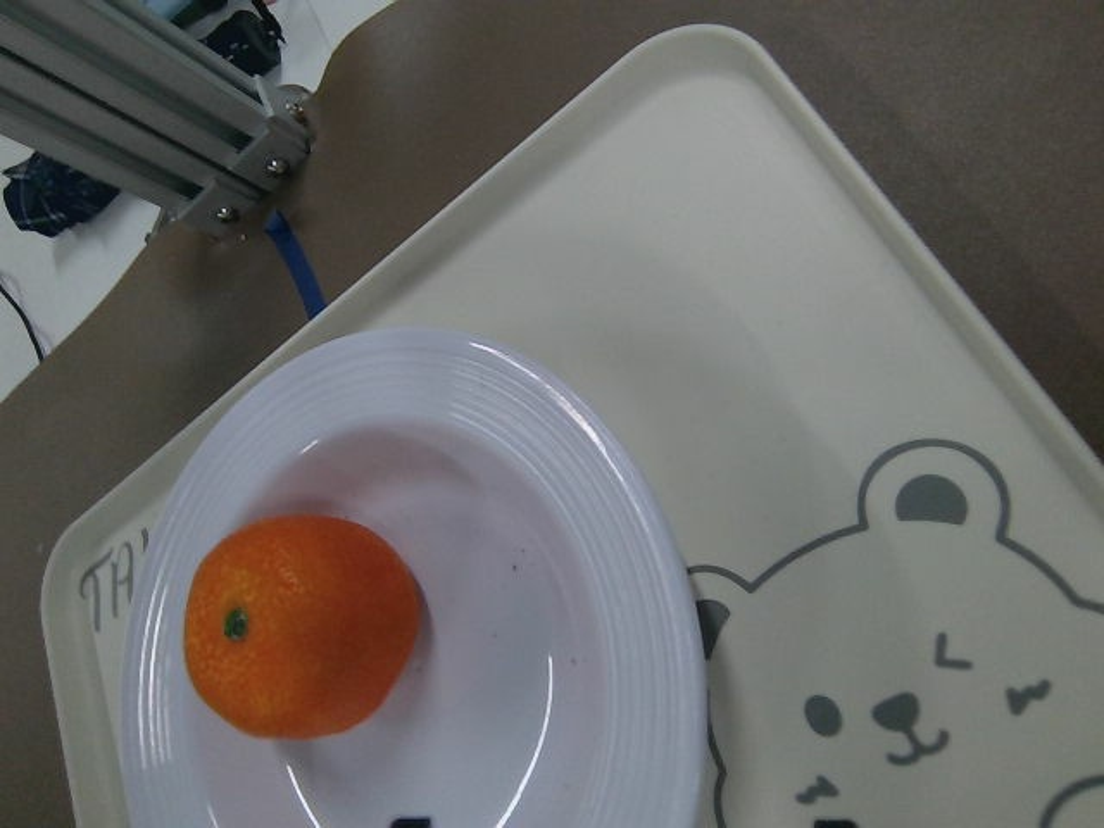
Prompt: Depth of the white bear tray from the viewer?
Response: ~21.3 cm

